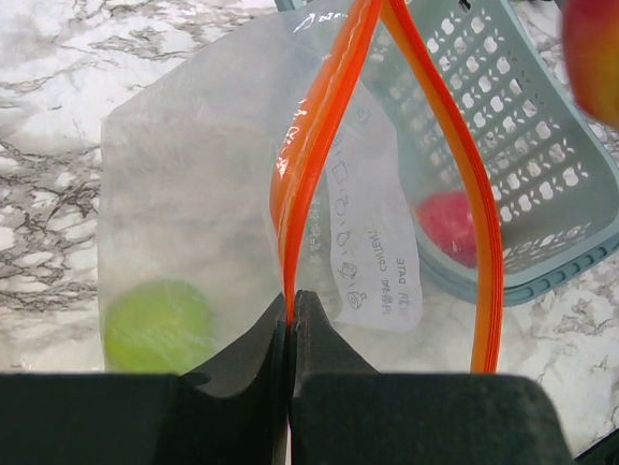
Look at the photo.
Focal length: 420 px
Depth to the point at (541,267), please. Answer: 247 millimetres
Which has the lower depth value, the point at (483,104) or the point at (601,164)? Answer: The point at (601,164)
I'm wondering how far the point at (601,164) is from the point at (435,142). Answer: 166 millimetres
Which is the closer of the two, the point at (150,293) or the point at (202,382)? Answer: The point at (202,382)
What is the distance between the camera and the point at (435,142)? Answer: 444 millimetres
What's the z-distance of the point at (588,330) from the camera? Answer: 460 millimetres
